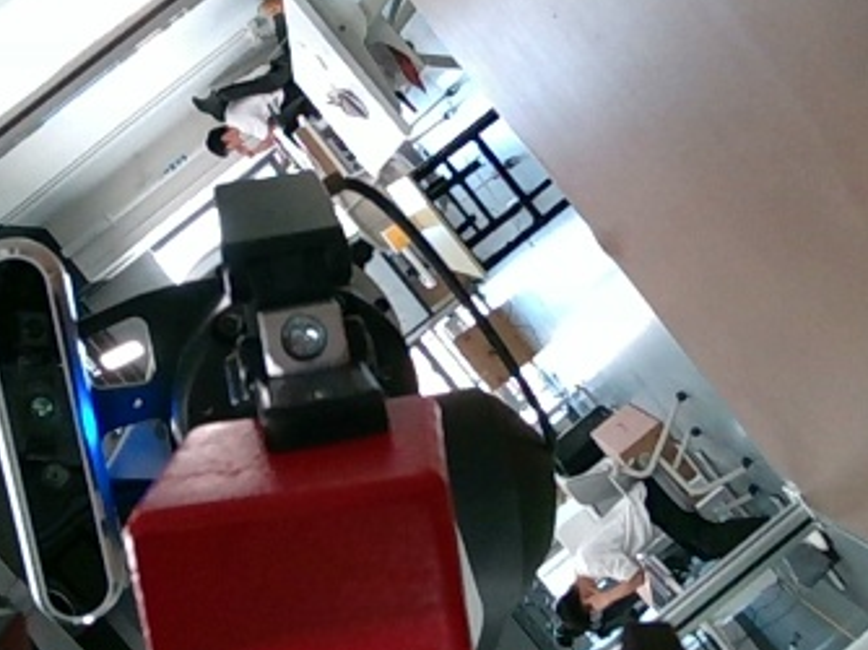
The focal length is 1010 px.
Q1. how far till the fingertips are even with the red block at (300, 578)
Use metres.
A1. 0.019 m.

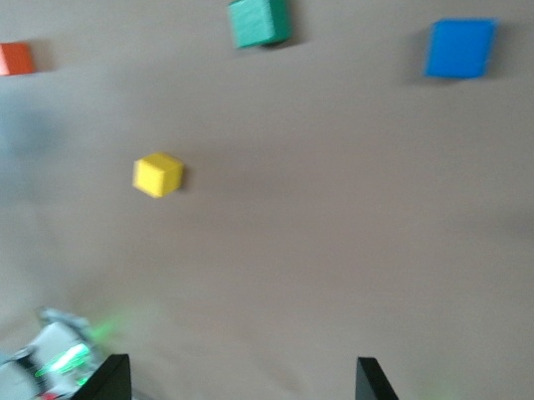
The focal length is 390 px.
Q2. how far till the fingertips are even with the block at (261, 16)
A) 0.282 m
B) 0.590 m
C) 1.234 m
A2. A

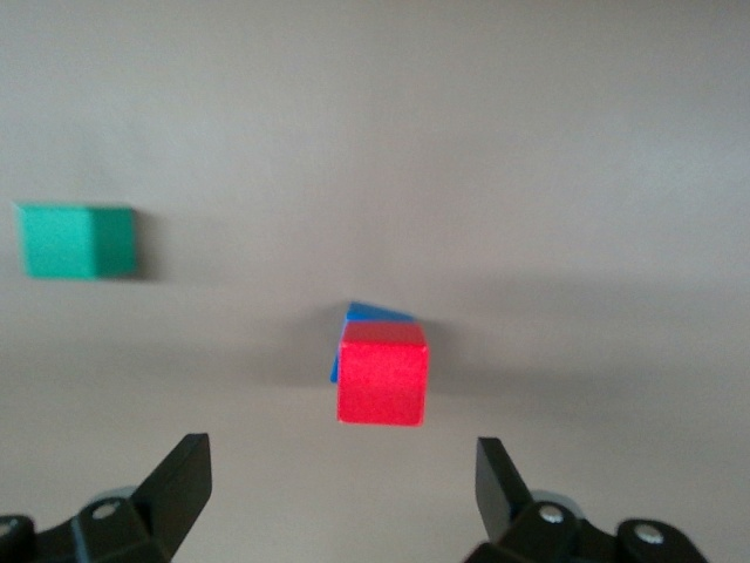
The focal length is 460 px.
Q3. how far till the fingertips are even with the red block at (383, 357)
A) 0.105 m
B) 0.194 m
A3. A

